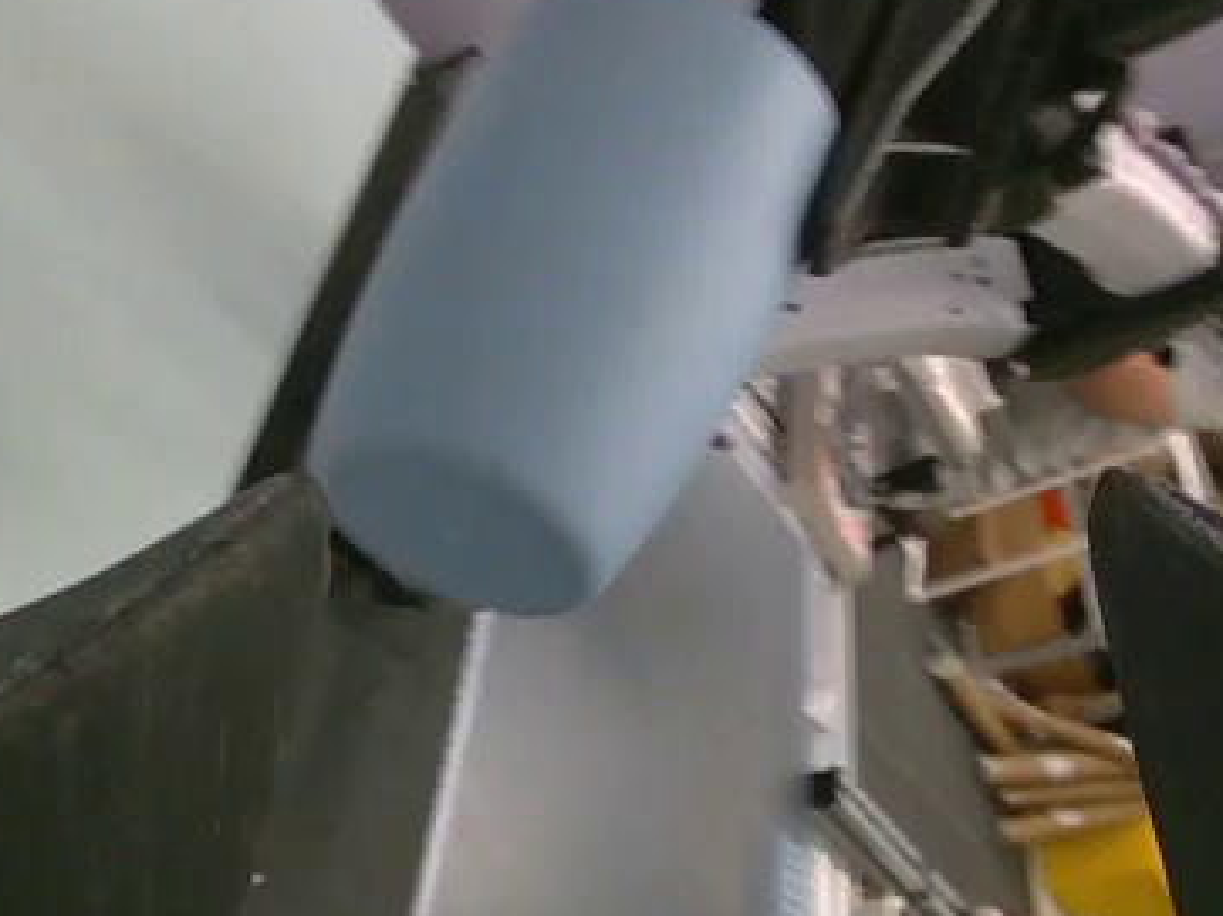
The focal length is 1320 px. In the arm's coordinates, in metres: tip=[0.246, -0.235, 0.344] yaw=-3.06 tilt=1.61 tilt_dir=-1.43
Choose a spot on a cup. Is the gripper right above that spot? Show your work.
Cup: at (576, 288)
Spot straight below the gripper: left of the image
Error right in the image ~ 0.015 m
Error up in the image ~ 0.064 m
Image right, in the arm's axes = (cos(yaw), sin(yaw)) = (cos(-3.06), sin(-3.06)) = (-0.997, -0.082)
Image up, in the arm's axes = (-sin(yaw), cos(yaw)) = (0.082, -0.997)
Move = error right * image right + error up * image up = 0.015 * (-0.997, -0.082) + 0.064 * (0.082, -0.997) = (-0.010, -0.065) m
Target = tip + move = (0.246, -0.235) + (-0.010, -0.065) = (0.236, -0.300) m
Length of the move = sqrt((-0.010)**2 + (-0.065)**2) = 0.066 m
Lined up (within 0.02 m)? 0.066 >= 0.02, so no
